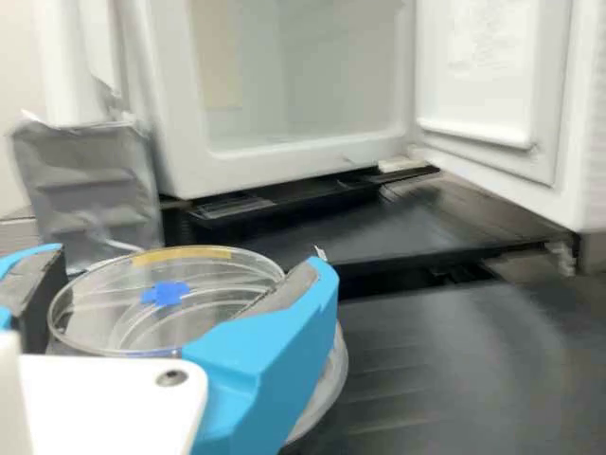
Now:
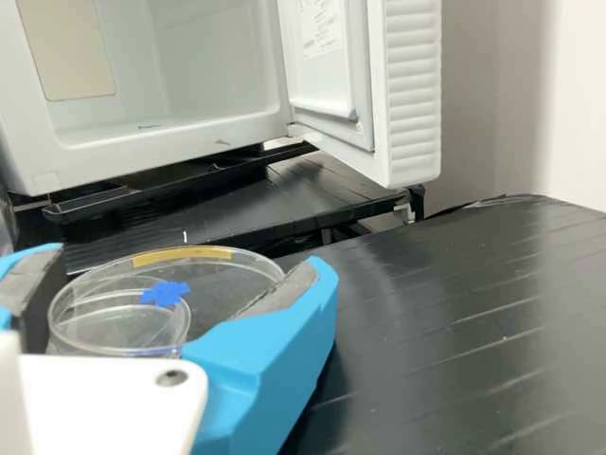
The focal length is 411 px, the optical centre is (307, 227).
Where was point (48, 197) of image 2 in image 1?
[191, 202]
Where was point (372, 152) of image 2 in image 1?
[554, 187]
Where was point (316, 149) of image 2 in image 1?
[444, 175]
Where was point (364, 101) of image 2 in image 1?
[551, 131]
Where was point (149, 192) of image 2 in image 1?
[279, 206]
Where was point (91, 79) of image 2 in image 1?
[224, 92]
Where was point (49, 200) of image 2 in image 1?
[190, 204]
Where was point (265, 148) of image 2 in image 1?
[384, 170]
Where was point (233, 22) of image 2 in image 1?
[367, 42]
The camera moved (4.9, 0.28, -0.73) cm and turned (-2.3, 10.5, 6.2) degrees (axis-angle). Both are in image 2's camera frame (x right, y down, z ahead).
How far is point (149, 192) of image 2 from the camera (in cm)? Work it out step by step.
Same point in image 1: (279, 206)
Lens distortion: small
Corrected for the turn = (279, 206) rotated by (2.3, -10.5, -6.2) degrees = (198, 196)
Parallax in x = 198 - 149 = 49 px
Pixels from centre = 198 - 307 = -109 px
Depth = (focal length * move right - pixels from centre * move ahead) / parallax = (411 * 4.9 - (-109) * (-0.73)) / 49 = (2013.9 - 79.57) / 49 = 1934.33 / 49 = 39.5 cm
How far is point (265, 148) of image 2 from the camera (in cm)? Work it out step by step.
Same point in image 1: (384, 170)
Lens distortion: small
Corrected for the turn = (384, 170) rotated by (2.3, -10.5, -6.2) degrees = (301, 150)
Parallax in x = 301 - 265 = 36 px
Pixels from centre = 301 - 307 = -6 px
Depth = (focal length * move right - pixels from centre * move ahead) / parallax = (411 * 4.9 - (-6) * (-0.73)) / 36 = (2013.9 - 4.38) / 36 = 2009.52 / 36 = 55.8 cm
